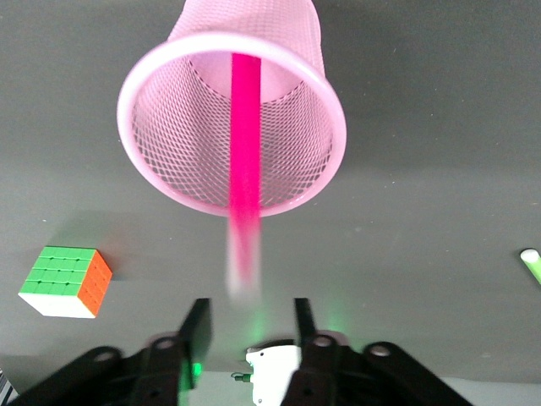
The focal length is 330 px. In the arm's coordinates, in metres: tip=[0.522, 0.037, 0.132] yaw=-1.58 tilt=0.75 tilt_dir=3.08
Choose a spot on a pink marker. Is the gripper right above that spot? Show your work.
Pink marker: pixel (245, 150)
Going straight down, the gripper lands at: (267, 152)
Offset right in the picture: about -0.002 m
Offset up in the picture: about 0.079 m
Picture right, in the arm's axes = (cos(yaw), sin(yaw)) = (cos(-1.58), sin(-1.58)) = (-0.009, -1.000)
Picture up, in the arm's axes = (-sin(yaw), cos(yaw)) = (1.000, -0.009)
Move = offset right * picture right + offset up * picture up = -0.002 * (-0.009, -1.000) + 0.079 * (1.000, -0.009) = (0.079, 0.001) m
Target = tip + move = (0.522, 0.037) + (0.079, 0.001) = (0.601, 0.038) m
Distance to move = sqrt(0.079^2 + 0.001^2) = 0.079 m
Lined up (within 0.02 m)? 0.079 >= 0.02, so no
